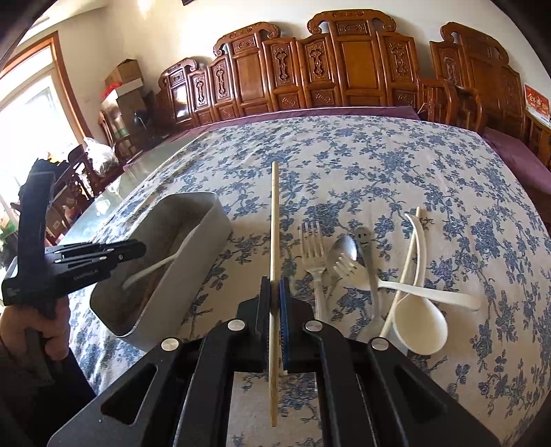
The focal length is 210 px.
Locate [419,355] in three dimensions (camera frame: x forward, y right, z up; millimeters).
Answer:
(122, 120, -102)

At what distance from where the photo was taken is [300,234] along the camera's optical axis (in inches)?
9.91

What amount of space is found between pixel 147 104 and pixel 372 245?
2.314 m

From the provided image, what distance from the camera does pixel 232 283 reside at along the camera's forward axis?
0.225 metres

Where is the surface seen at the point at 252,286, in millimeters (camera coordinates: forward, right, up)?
(216, -23, -57)

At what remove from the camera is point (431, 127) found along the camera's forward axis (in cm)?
40.6

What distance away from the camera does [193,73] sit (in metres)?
1.256

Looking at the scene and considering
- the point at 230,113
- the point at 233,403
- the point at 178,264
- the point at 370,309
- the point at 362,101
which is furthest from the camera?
the point at 230,113

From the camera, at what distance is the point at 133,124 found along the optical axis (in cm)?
145.5

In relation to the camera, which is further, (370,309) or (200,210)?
(200,210)

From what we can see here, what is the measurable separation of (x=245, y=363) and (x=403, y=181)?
32.0 cm

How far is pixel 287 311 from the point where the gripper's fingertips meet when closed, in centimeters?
4.0

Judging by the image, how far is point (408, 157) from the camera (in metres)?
0.319

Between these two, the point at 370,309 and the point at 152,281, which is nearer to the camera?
the point at 370,309

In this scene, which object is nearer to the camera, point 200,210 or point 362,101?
point 200,210

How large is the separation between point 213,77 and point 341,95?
94.3cm

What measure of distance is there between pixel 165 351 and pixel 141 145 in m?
1.992

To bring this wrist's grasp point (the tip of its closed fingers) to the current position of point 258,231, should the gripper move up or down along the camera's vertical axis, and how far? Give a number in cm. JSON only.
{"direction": "up", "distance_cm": 3.7}

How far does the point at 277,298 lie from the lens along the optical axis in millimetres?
113

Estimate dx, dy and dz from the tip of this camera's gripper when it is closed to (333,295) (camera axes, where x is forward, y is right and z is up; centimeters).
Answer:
(5.8, 5.4, -2.3)

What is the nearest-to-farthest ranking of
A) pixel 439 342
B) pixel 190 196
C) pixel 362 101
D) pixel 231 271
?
1. pixel 439 342
2. pixel 231 271
3. pixel 190 196
4. pixel 362 101

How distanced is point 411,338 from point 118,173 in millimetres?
2119

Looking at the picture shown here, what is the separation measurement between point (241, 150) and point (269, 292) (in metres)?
0.464

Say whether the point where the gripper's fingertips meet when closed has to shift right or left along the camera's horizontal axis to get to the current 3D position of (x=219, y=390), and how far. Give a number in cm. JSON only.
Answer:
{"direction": "left", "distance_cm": 1.7}

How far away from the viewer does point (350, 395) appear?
4.4cm

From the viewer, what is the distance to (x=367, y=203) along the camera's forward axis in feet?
0.859

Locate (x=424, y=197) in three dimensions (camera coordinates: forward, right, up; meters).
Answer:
(0.242, 0.211, 0.048)
